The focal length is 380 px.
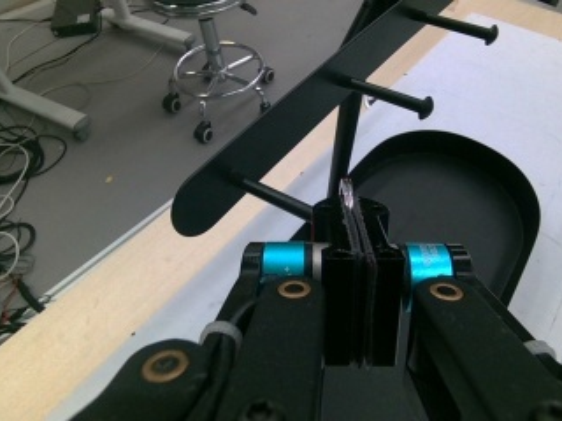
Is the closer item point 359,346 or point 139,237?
point 359,346

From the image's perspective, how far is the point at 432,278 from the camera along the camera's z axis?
7.3 cm

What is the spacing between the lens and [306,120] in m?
0.15

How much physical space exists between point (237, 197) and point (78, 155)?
1.45m

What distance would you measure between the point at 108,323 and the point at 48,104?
1.44 metres

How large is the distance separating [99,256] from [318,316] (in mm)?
1202

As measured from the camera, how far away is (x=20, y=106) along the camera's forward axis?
150.9cm

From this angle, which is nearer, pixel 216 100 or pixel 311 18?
pixel 216 100

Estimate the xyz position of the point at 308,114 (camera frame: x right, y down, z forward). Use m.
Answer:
(0.011, -0.038, 0.152)

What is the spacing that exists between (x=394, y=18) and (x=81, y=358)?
315mm

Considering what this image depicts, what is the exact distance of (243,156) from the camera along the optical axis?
132 millimetres

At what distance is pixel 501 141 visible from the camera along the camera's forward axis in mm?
379

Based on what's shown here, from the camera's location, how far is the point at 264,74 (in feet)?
4.88

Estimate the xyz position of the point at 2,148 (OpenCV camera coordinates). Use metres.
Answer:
(-0.986, -0.222, 1.429)

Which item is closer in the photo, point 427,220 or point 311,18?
point 427,220

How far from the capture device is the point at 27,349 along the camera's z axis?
311mm

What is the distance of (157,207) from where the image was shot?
123.9 centimetres

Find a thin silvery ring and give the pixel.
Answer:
[346, 200]
